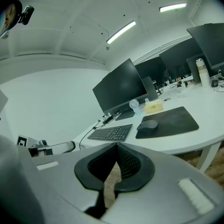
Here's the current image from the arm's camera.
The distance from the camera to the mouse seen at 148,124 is 10.6 inches.
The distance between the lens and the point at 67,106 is 59.3 inches.
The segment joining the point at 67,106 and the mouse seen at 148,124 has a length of 70.7 inches.
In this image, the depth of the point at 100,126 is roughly 29.1 inches.
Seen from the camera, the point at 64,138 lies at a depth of 49.3 inches.
